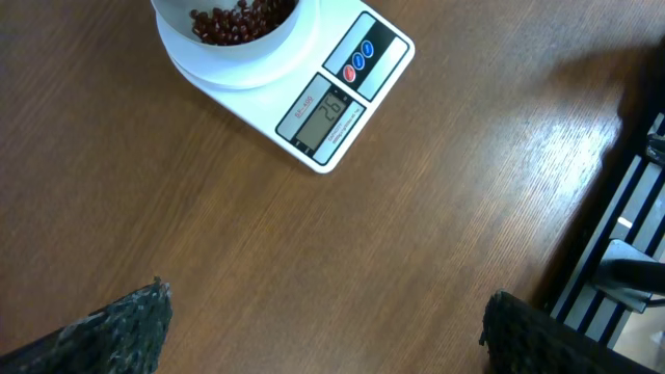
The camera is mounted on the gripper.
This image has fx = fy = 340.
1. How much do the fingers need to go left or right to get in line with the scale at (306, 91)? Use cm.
Should be 2.4 centimetres to the left.
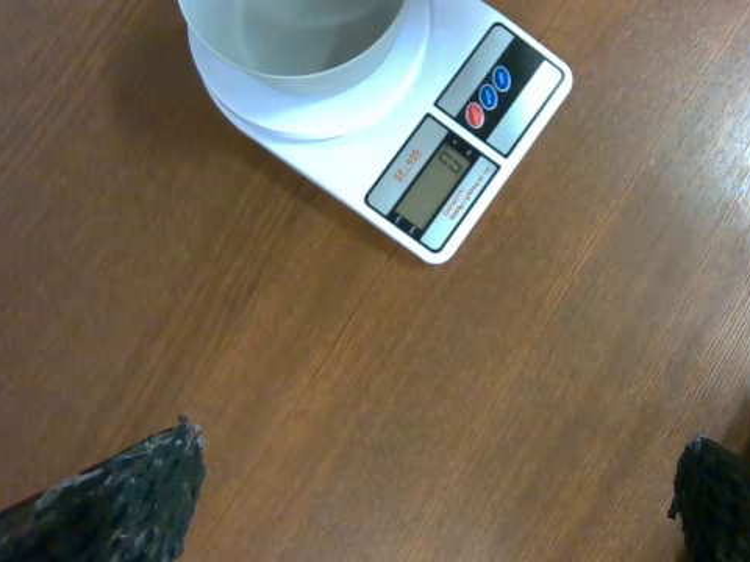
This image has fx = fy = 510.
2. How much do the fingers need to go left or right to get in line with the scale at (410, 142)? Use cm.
Should be 2.3 centimetres to the left.
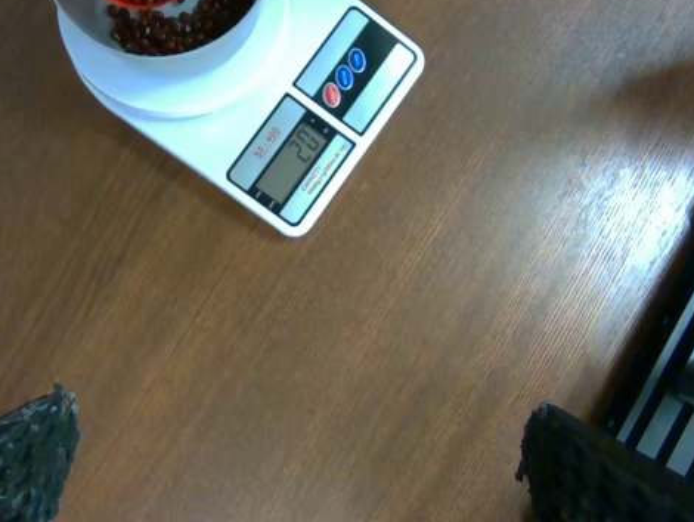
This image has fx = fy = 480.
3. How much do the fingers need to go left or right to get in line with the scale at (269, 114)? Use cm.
Should be 2.4 centimetres to the left.
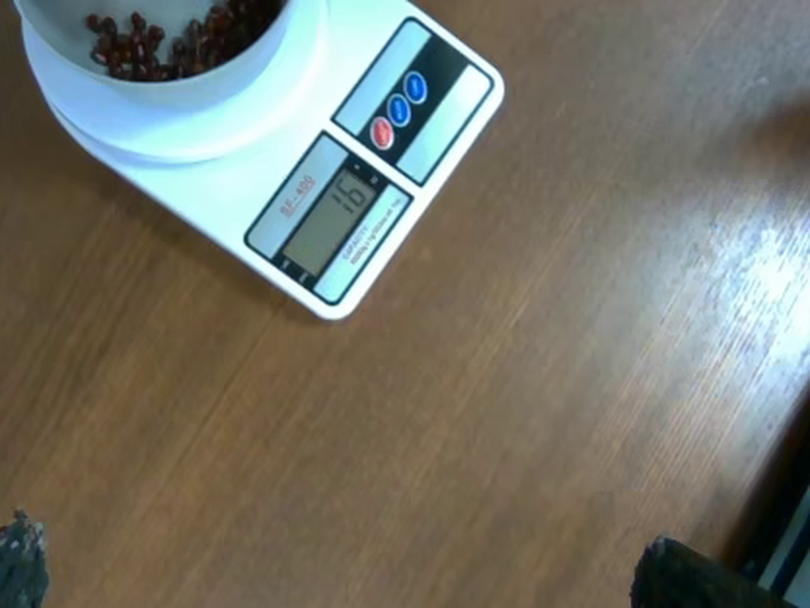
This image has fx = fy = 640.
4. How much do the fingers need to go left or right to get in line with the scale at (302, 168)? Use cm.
Should be 2.3 centimetres to the left.
